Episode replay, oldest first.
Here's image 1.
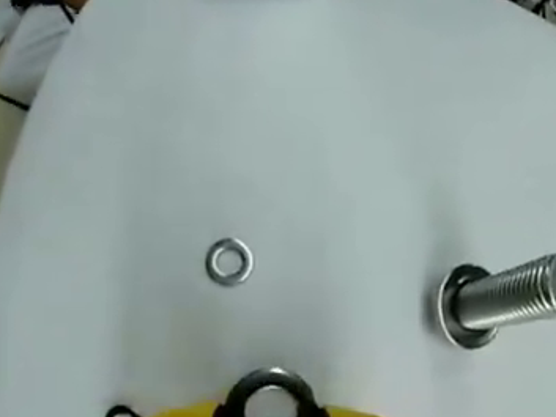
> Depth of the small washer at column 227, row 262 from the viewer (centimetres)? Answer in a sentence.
The range from the camera to the small washer at column 227, row 262 is 13.4 centimetres.
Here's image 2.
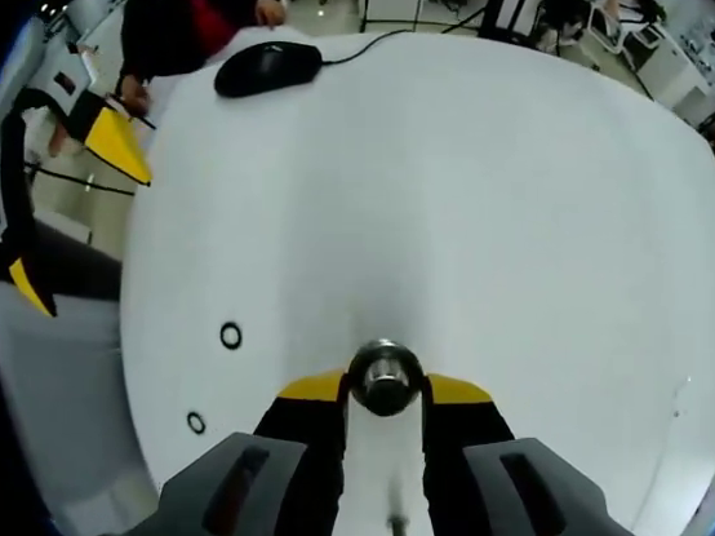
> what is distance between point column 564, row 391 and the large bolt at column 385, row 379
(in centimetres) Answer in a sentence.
The distance from point column 564, row 391 to the large bolt at column 385, row 379 is 15.2 centimetres.
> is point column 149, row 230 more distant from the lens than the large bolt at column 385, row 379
yes
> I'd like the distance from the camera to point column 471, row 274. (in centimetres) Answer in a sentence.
Measured from the camera, point column 471, row 274 is 16.4 centimetres away.
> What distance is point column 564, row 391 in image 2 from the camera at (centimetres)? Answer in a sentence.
The photo places point column 564, row 391 in image 2 at a depth of 14.0 centimetres.
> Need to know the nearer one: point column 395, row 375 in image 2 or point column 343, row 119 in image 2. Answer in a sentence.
Of point column 343, row 119 in image 2 and point column 395, row 375 in image 2, the one nearer the lens is point column 395, row 375 in image 2.
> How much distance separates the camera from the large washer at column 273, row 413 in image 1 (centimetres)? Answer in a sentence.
Measured from the camera, the large washer at column 273, row 413 in image 1 is 11.1 centimetres away.
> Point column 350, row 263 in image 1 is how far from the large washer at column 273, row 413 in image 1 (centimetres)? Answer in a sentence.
The distance of the large washer at column 273, row 413 in image 1 from point column 350, row 263 in image 1 is about 6.9 centimetres.
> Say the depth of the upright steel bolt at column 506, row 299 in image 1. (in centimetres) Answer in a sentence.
Along the camera's viewing axis, the upright steel bolt at column 506, row 299 in image 1 is 8.7 centimetres out.
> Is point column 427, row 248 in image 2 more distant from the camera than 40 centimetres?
no
